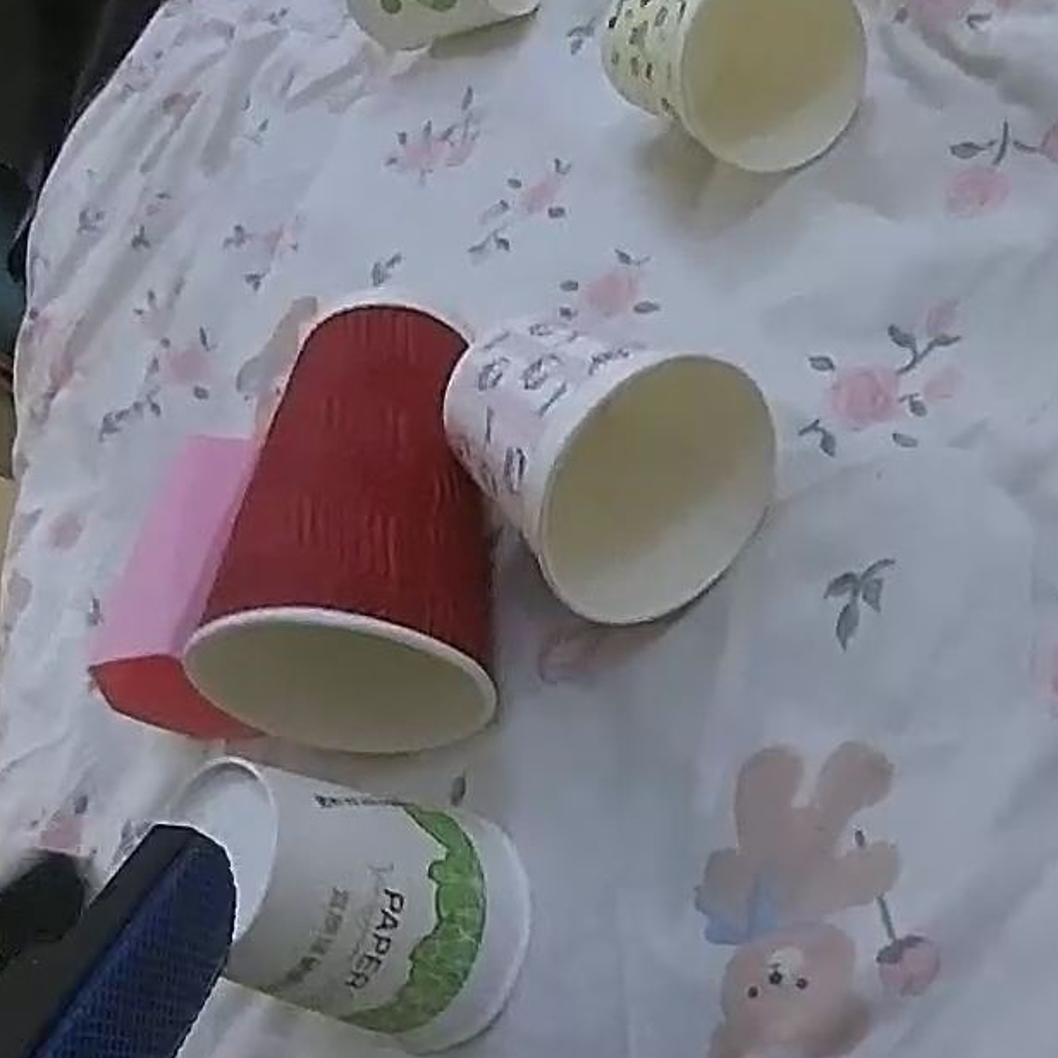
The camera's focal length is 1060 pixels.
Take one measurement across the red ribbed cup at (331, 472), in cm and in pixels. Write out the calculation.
Physical span ≈ 13.3 cm
Edge pixels: (325, 317), (343, 748)
Apparent span = √((343 − 325)² + (748 − 317)²) = 431 px
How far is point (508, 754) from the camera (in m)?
0.292
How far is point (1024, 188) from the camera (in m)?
0.272
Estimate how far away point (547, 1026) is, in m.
0.250
